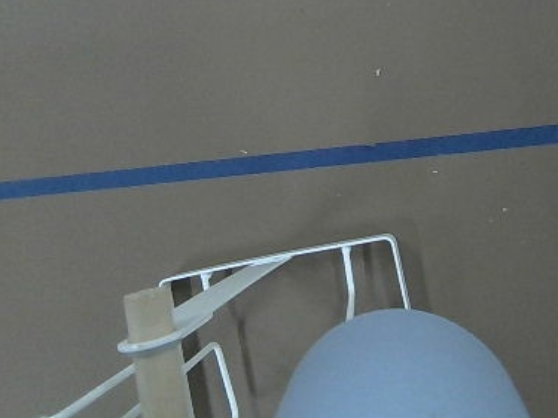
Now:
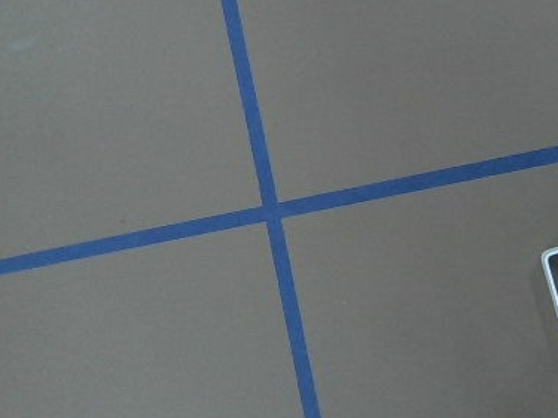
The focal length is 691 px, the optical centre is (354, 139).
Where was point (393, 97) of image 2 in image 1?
[54, 89]
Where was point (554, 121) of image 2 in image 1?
[212, 132]
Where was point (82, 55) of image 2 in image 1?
out of view
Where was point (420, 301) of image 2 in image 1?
[55, 311]
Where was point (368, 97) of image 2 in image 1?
[29, 86]
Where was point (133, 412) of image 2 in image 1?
out of view
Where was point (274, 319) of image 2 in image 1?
out of view
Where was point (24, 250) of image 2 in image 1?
out of view
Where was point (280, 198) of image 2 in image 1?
out of view
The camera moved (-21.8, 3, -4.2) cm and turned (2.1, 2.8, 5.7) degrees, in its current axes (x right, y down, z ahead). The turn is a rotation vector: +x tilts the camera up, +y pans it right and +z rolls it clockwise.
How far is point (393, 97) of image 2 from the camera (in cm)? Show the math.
Match in image 1: (54, 89)
Lens distortion: small
Without the rotation = (54, 89) rotated by (-2.1, -2.8, -5.7) degrees = (11, 146)
Parallax in x = 11 - 393 = -382 px
Pixels from centre = 11 - 354 = -343 px
Depth = (focal length · move right - pixels from centre · move ahead) / parallax = (691 · (-21.8) - (-343) · (-4.2)) / (-382) = (-15063.8 - 1440.6) / (-382) = -16504.4 / (-382) = 43.2 cm
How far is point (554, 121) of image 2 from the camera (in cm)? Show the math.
Match in image 1: (212, 132)
Lens distortion: small
Without the rotation = (212, 132) rotated by (-2.1, -2.8, -5.7) degrees = (178, 173)
Parallax in x = 178 - 554 = -376 px
Pixels from centre = 178 - 354 = -176 px
Depth = (focal length · move right - pixels from centre · move ahead) / parallax = (691 · (-21.8) - (-176) · (-4.2)) / (-376) = (-15063.8 - 739.2) / (-376) = -15803 / (-376) = 42.0 cm
